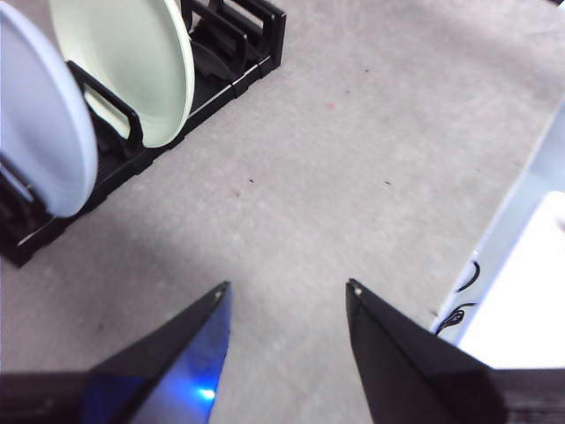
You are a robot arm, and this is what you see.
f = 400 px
Input: how far is the rack at (x=237, y=61) from point (x=170, y=75) in real life
[millimeters]
Output: It's about 120 mm.
Input: Would point (x=531, y=237) be farther from the viewpoint than point (x=170, y=75)?
Output: Yes.
Input: depth of the rack at (x=237, y=61)
[millimeters]
Output: It's roughly 497 mm from the lens.
